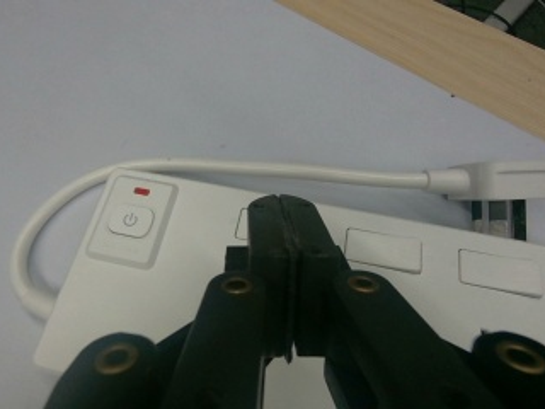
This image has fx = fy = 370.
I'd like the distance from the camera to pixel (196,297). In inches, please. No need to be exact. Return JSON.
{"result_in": 5}
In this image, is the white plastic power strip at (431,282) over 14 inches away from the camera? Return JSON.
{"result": false}
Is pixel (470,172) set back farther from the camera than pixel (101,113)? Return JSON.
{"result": false}
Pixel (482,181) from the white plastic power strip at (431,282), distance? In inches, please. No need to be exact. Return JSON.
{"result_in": 2}
